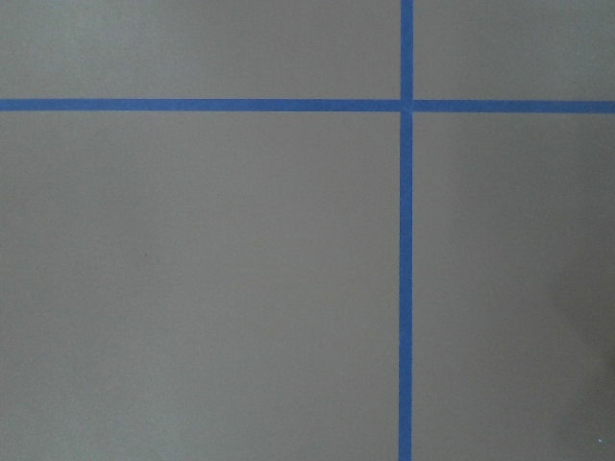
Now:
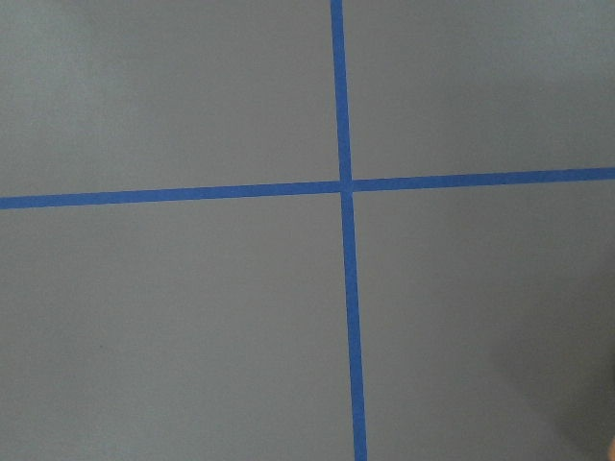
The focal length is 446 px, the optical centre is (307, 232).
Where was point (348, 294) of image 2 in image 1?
[402, 217]
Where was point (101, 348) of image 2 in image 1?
[147, 257]
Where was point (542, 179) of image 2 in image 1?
[612, 109]
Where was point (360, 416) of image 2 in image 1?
[407, 340]
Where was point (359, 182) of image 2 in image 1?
[421, 103]
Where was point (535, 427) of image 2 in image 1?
[586, 363]
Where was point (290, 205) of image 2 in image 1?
[347, 122]
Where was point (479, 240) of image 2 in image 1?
[541, 169]
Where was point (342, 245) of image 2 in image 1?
[399, 166]
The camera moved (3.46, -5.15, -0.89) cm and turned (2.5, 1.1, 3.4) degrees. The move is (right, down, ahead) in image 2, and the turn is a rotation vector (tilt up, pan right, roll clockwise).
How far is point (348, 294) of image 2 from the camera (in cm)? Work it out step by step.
Match in image 1: (402, 217)
Lens distortion: small
With the camera's turn undone = (402, 217) rotated by (-2.5, -1.1, -3.4) degrees = (393, 231)
Disparity in y = 231 - 294 = -63 px
Pixels from centre = 231 - 232 = -1 px
Depth = (focal length * move down - pixels from centre * move ahead) / disparity = (446 * (-5.15) - (-1) * (-0.89)) / (-63) = (-2296.9 - 0.89) / (-63) = -2297.79 / (-63) = 36.5 cm
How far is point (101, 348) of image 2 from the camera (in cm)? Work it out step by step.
Match in image 1: (147, 257)
Lens distortion: small
With the camera's turn undone = (147, 257) rotated by (-2.5, -1.1, -3.4) degrees = (139, 287)
Disparity in y = 287 - 348 = -61 px
Pixels from centre = 287 - 232 = 55 px
Depth = (focal length * move down - pixels from centre * move ahead) / disparity = (446 * (-5.15) - 55 * (-0.89)) / (-61) = (-2296.9 - (-48.95)) / (-61) = -2247.95 / (-61) = 36.9 cm
